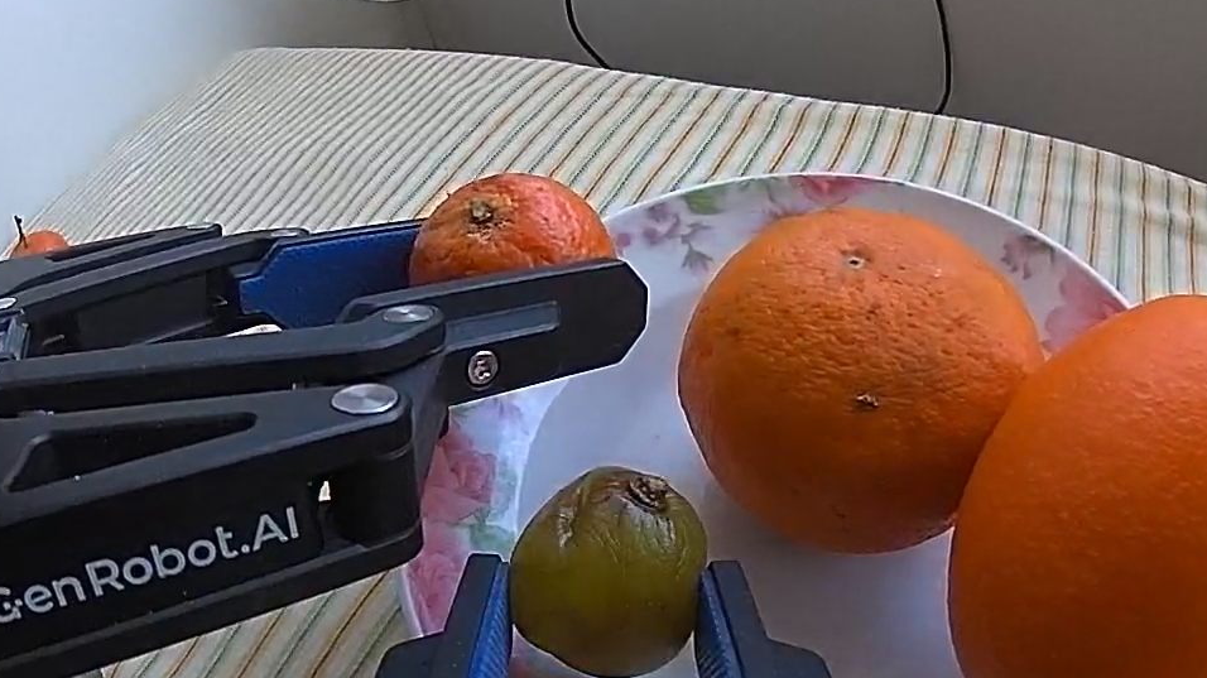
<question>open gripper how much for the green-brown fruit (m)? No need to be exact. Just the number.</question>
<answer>0.03</answer>
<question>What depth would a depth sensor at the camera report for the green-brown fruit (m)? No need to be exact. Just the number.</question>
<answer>0.11</answer>
